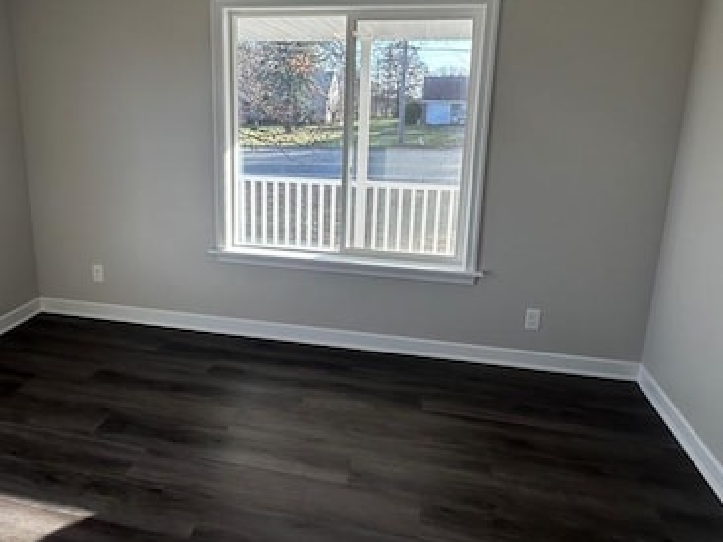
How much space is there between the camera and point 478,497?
2.22 meters

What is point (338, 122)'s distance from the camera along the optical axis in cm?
292

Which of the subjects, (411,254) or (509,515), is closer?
(509,515)

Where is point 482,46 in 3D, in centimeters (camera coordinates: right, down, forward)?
(62, -118, 263)

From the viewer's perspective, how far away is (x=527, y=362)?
318cm

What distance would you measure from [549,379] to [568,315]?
0.37m

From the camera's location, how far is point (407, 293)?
3.14 m

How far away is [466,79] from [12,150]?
2.81 metres

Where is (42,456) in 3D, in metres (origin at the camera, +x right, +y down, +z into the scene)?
(-1.37, 0.78, 2.22)

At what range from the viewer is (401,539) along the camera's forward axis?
200cm

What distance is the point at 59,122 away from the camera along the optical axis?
3.04 metres

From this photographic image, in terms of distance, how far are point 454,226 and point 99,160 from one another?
2238mm

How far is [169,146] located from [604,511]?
9.11 feet

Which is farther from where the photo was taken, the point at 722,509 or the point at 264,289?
the point at 264,289

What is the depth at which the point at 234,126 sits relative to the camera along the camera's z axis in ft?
9.75

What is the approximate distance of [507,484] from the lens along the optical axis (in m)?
2.30

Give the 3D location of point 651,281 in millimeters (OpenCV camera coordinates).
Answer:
(1511, 28, 2931)

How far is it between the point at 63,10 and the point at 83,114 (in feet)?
2.04

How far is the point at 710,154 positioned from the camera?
2.40m

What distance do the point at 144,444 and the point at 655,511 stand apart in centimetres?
208
